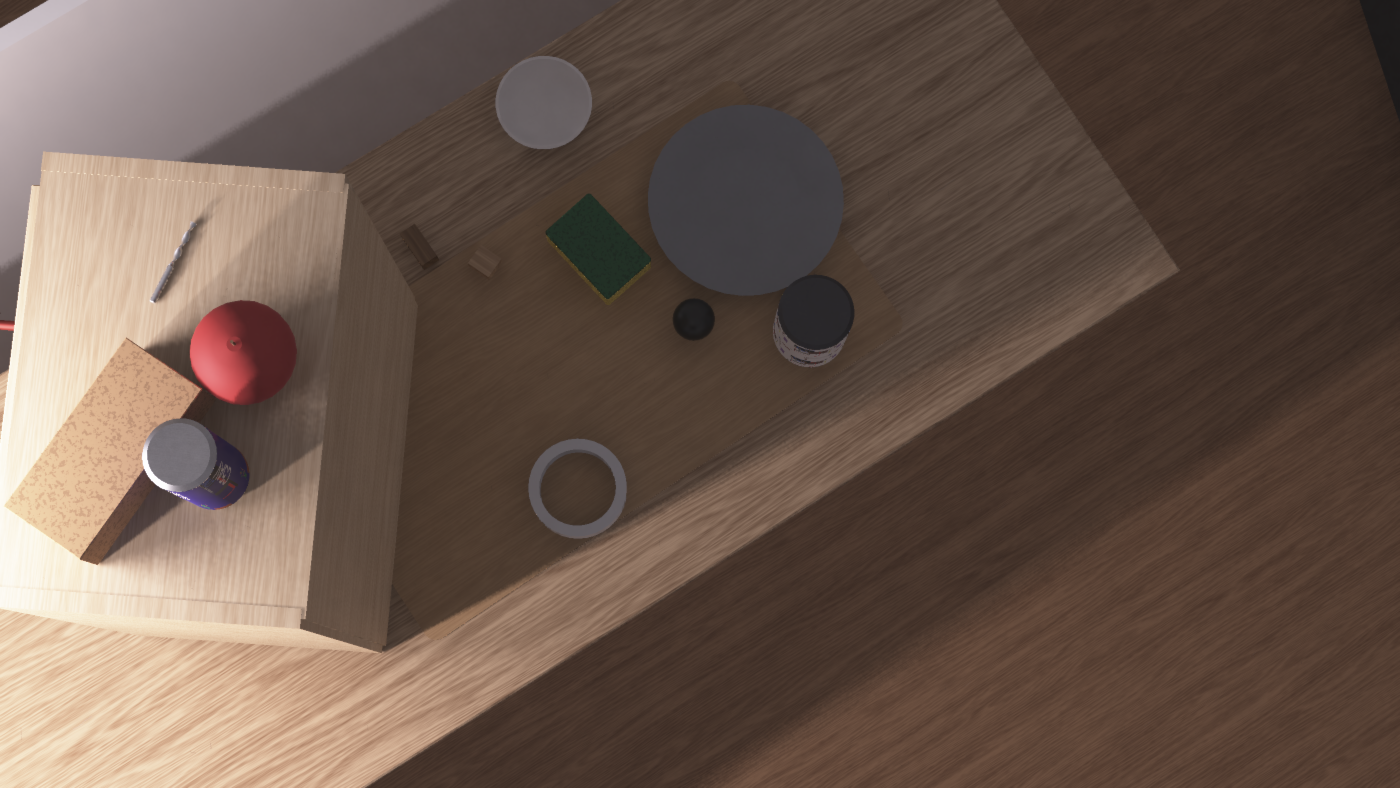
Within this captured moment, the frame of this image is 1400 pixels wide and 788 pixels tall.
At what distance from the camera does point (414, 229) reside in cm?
221.9

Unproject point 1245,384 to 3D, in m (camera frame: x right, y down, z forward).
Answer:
(0.750, -0.013, 3.022)

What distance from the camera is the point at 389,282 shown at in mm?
2008

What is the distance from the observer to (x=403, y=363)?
214.7 centimetres

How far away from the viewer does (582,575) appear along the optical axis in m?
2.189

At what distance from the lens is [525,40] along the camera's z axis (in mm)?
2961

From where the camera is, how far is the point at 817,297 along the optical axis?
2122mm

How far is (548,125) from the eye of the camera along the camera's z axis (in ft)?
7.402

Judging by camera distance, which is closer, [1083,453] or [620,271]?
[620,271]

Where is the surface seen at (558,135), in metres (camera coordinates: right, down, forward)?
(-0.145, -0.265, 2.251)

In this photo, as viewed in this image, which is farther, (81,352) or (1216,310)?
(1216,310)

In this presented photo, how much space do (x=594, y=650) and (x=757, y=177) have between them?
0.924m

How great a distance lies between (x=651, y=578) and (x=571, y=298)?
295 mm

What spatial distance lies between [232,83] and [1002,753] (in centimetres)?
132.9

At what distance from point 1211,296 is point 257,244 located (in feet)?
5.525

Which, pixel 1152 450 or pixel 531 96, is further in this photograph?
pixel 1152 450

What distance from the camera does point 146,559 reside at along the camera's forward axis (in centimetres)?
168.9
